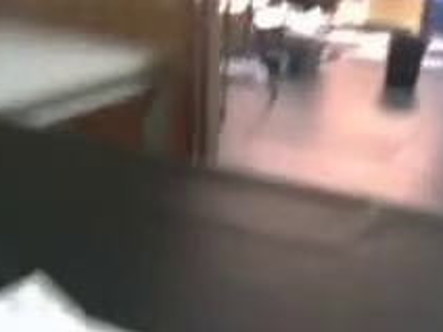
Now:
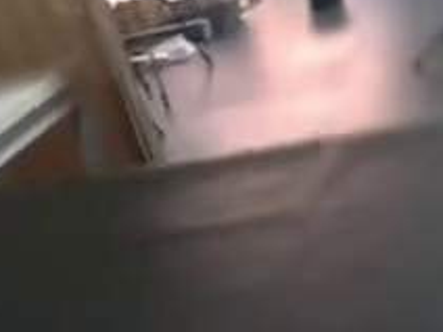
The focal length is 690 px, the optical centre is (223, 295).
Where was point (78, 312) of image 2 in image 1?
[133, 255]
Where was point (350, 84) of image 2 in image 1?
[394, 164]
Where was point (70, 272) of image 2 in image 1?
[132, 222]
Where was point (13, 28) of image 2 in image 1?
out of view
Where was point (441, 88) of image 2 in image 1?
out of view
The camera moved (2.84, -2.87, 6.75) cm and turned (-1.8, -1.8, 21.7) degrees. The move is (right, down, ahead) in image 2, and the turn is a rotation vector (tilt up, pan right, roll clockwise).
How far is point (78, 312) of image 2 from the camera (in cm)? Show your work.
Match in image 1: (133, 255)
Lens distortion: small
Without the rotation = (133, 255) rotated by (1.8, 1.8, -21.7) degrees = (142, 266)
Parallax in x = 142 - 78 = 64 px
Pixels from centre = 142 - 223 = -81 px
Depth = (focal length * move right - pixels from centre * move ahead) / parallax = (690 * 2.84 - (-81) * 6.75) / 64 = (1959.6 - (-546.75)) / 64 = 2506.35 / 64 = 39.2 cm
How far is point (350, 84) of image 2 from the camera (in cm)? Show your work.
Match in image 1: (394, 164)
Lens distortion: small
Without the rotation = (394, 164) rotated by (1.8, 1.8, -21.7) degrees = (352, 82)
Parallax in x = 352 - 350 = 2 px, too small to triangulate
Depth by eye ~ 326.9 cm
